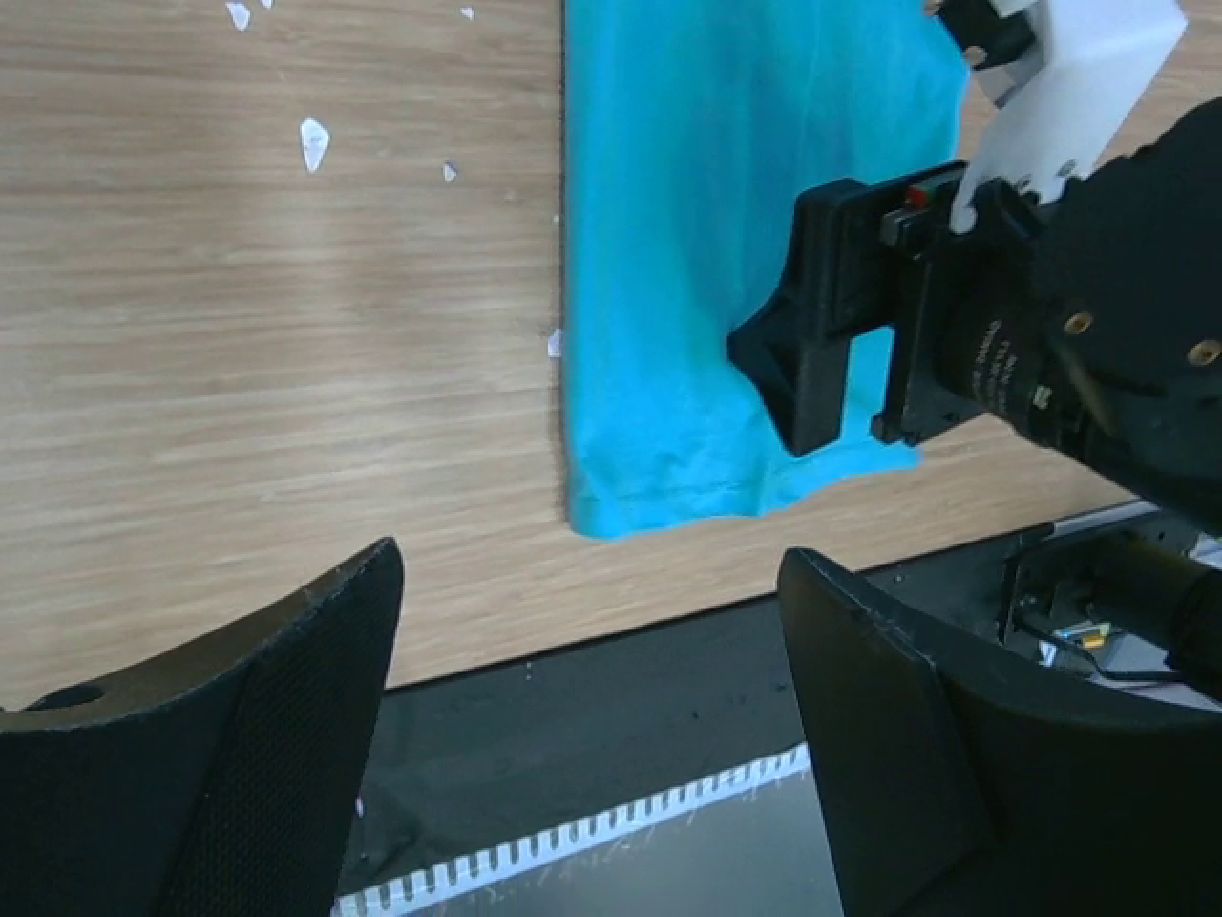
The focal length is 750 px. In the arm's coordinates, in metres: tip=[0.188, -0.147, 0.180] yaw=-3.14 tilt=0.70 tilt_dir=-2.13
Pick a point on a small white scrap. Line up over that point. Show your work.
Small white scrap: pixel (316, 138)
Spot straight below the gripper: (422, 392)
Offset right in the picture ≈ -0.032 m
Offset up in the picture ≈ 0.092 m
Picture right, in the arm's axes = (cos(yaw), sin(yaw)) = (cos(-3.14), sin(-3.14)) = (-1.000, -0.002)
Picture up, in the arm's axes = (-sin(yaw), cos(yaw)) = (0.002, -1.000)
Move = offset right × picture right + offset up × picture up = -0.032 × (-1.000, -0.002) + 0.092 × (0.002, -1.000) = (0.032, -0.092) m
New position = tip + move = (0.188, -0.147) + (0.032, -0.092) = (0.220, -0.239) m
Length of the move = √(0.032² + (-0.092)²) = 0.097 m
Lined up to begin with (within 0.02 m)? 0.097 ≥ 0.02, so no
